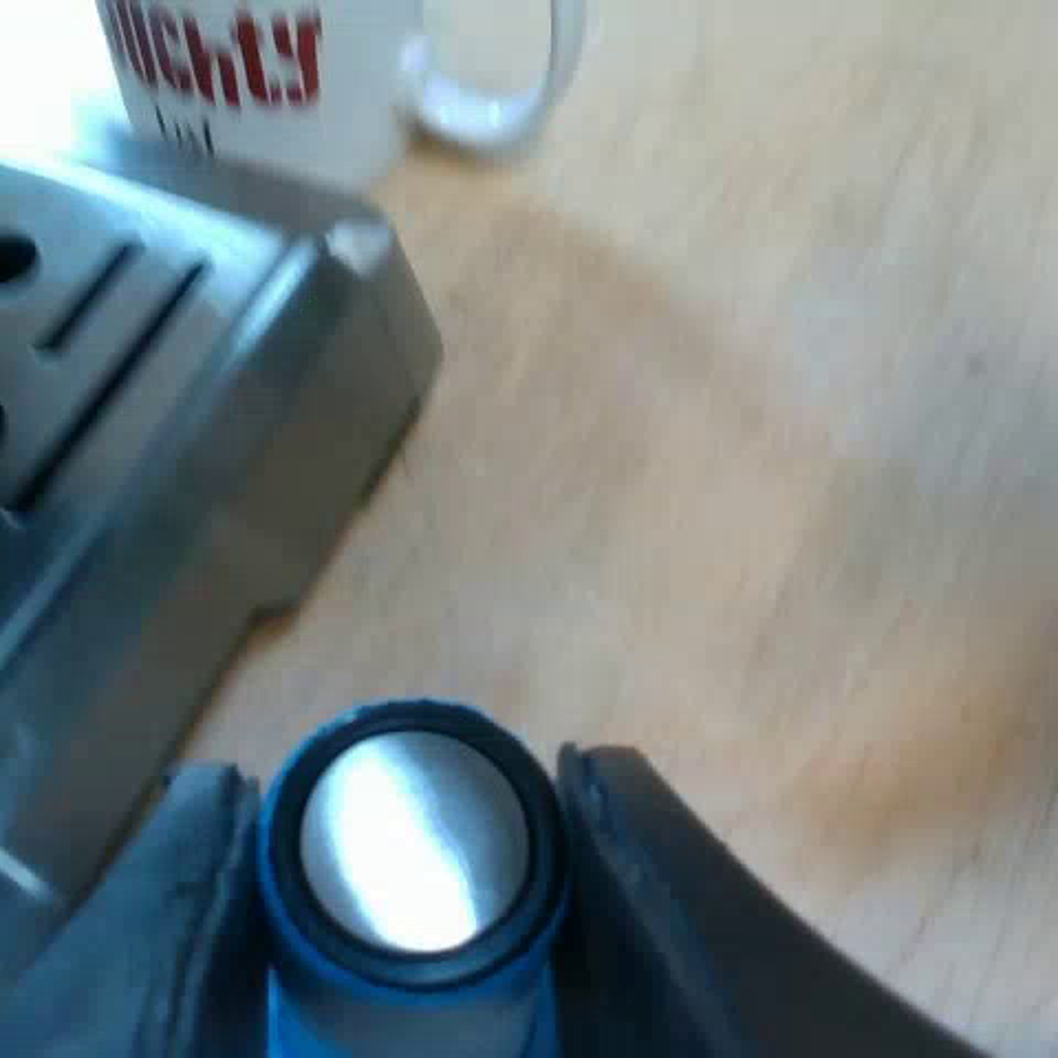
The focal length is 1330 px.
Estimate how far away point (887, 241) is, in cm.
32.3
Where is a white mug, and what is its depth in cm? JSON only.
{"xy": [316, 89], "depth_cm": 31.7}
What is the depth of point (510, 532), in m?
0.285
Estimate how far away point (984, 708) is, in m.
0.254
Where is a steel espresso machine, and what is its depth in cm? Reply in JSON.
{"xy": [12, 428], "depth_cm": 23.7}
